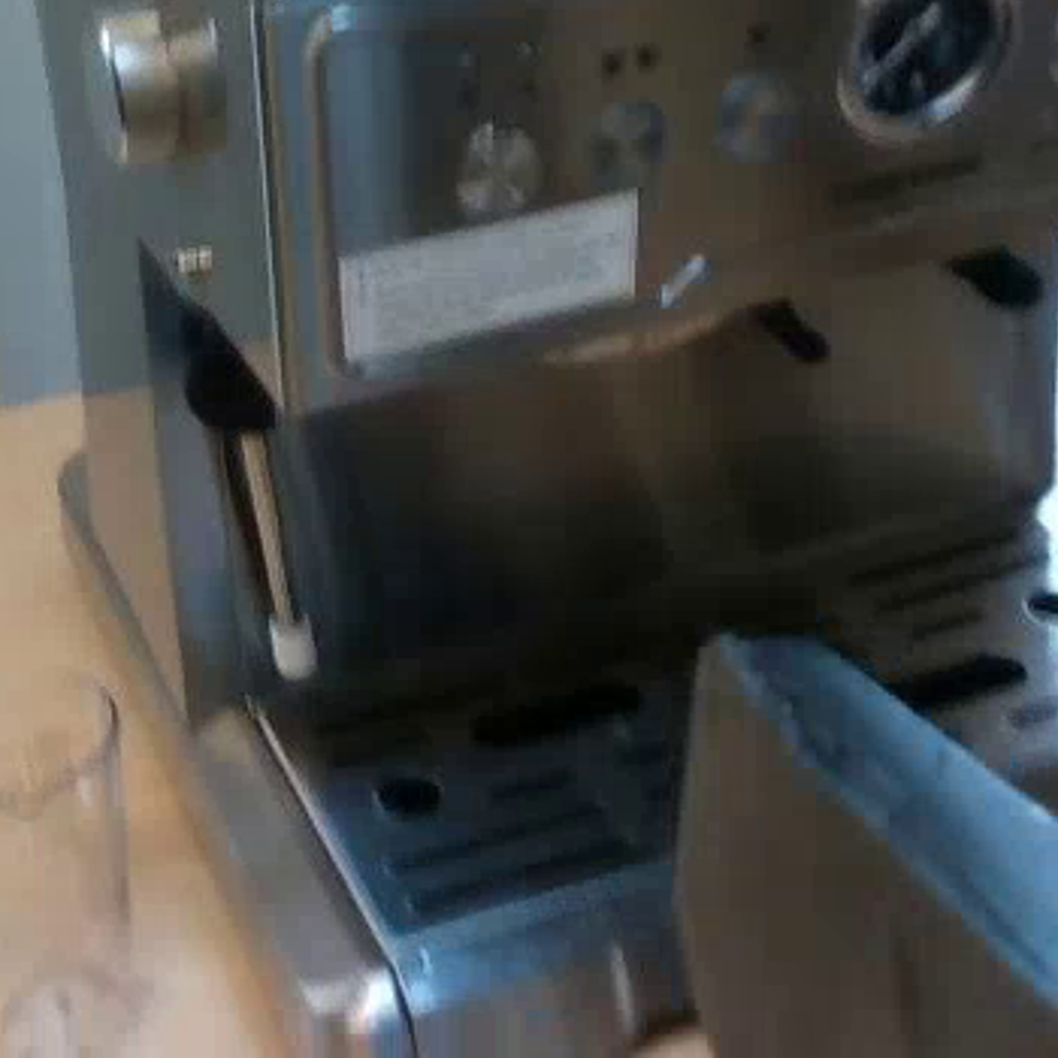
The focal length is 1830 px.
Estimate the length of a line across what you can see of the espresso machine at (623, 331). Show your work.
Physical span ≈ 32.2 cm
Endpoints: (80, 331), (1056, 331)
Span in pixels = 1056 - 80 = 976 px
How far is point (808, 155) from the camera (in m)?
0.41
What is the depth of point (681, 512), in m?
0.59
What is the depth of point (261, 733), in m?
0.56
